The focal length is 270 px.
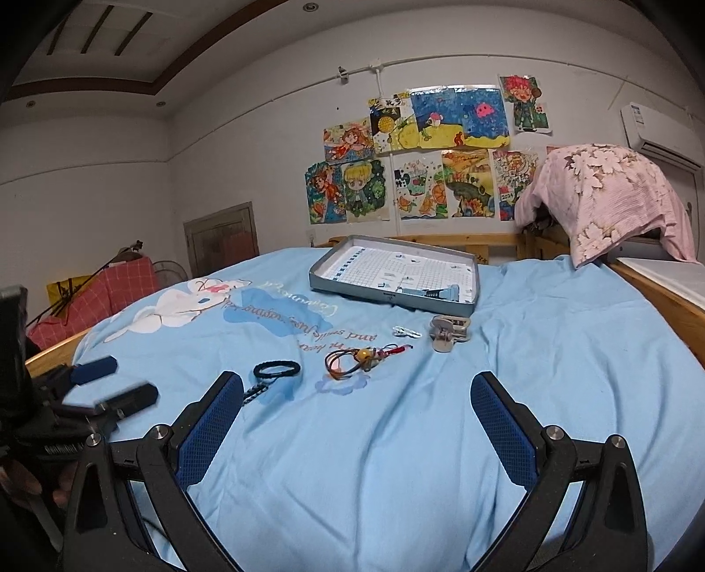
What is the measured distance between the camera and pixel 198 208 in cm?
201.1

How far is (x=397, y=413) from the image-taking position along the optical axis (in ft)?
0.745

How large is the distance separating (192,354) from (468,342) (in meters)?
0.392

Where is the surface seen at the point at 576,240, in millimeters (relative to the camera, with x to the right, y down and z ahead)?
(517, -132, 466)

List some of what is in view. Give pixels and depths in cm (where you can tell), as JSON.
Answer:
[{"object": "black braided bracelet", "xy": [276, 368]}, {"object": "yellow bead", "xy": [364, 357], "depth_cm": 32.8}, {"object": "small white hair clip", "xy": [406, 332], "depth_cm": 40.1}, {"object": "blue bedsheet", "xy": [551, 352], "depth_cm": 25.3}, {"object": "shallow grey box lid", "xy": [392, 296], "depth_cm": 51.6}]

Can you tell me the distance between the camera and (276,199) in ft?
5.516

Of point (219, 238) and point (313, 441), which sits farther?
point (219, 238)

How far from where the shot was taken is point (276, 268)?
68.4 cm

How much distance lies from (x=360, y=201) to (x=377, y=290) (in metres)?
1.092

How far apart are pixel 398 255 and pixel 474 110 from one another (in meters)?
1.075

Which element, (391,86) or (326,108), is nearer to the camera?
(391,86)

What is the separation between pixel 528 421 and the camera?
0.068 metres

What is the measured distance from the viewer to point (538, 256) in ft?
3.544

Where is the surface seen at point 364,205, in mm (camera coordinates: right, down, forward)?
(54, -521, 1479)

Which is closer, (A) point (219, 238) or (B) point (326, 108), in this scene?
(B) point (326, 108)

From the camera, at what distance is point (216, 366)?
12.55 inches

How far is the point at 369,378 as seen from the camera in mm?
278

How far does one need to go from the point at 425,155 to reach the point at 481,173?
31.0 centimetres
